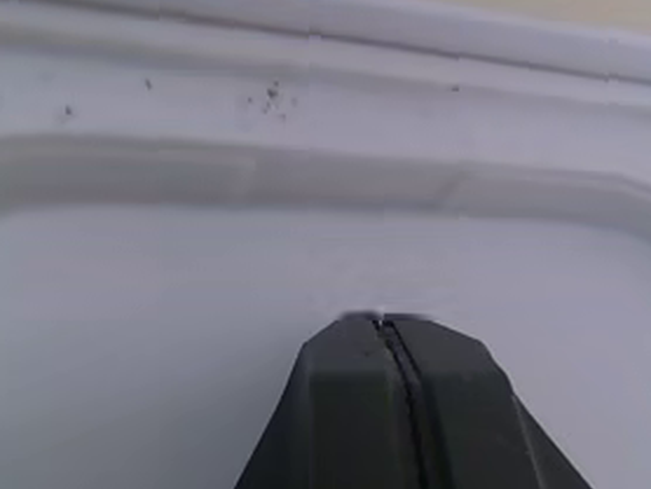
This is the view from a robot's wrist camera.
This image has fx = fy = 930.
what is distance of point <443, 92> to the camera
Use cm. -> 12.0
How far off is point <204, 380> from point <614, 47>, in cm? -> 7.8
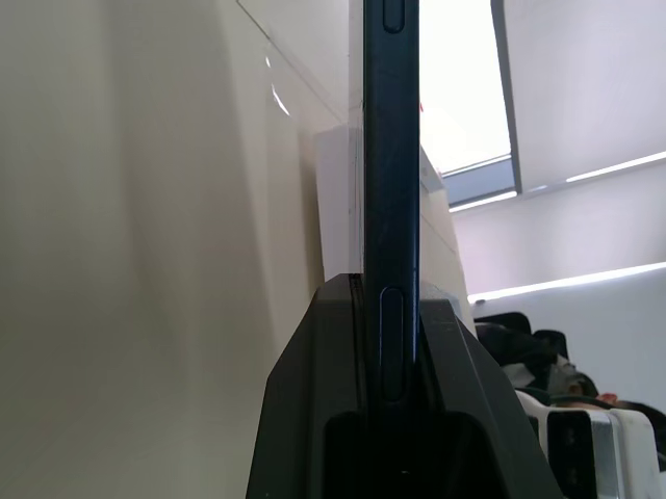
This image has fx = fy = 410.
what is distance of point <84, 25> to the camera
Use cm. -> 12.8
How far off is point <386, 143> from point <69, 95>, in cm? -> 10.5
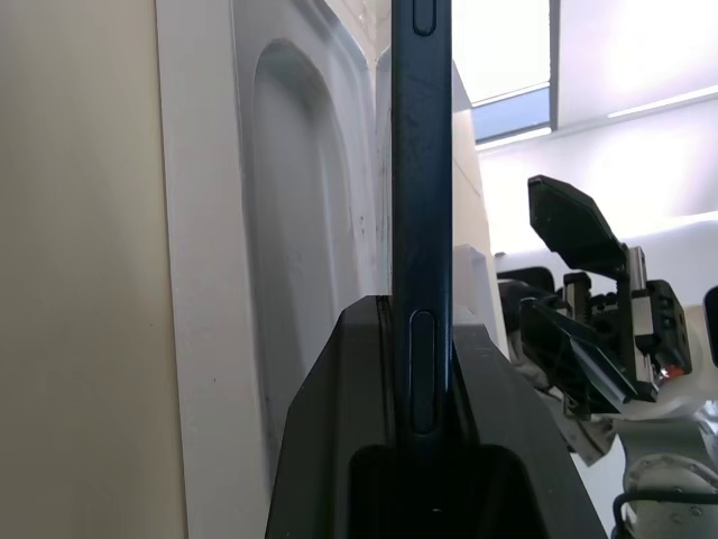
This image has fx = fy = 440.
what is distance of point <183, 475> to the camera
Use cm. -> 10.4
How far off is point <425, 155> from point <180, 485>, in cm? -> 9.4
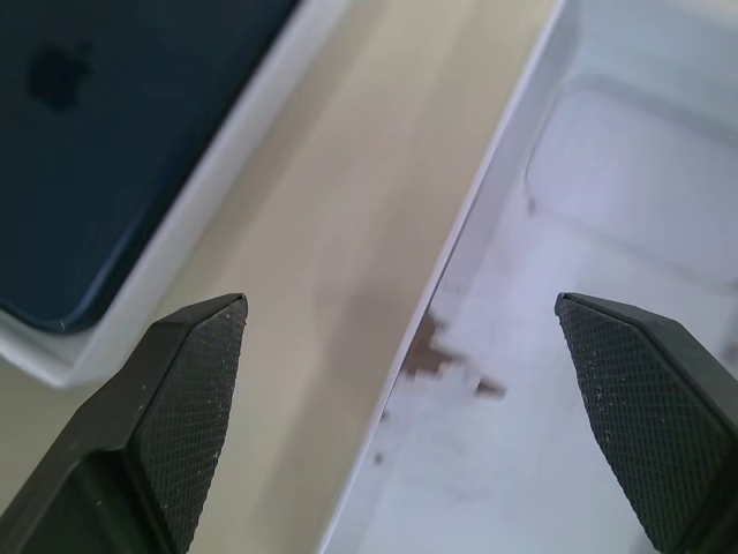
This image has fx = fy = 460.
what is distance of point <305, 246> to the camera
Use cm. -> 14.5
How far off is point <305, 246> from point <165, 433>, in cm? -> 8.7
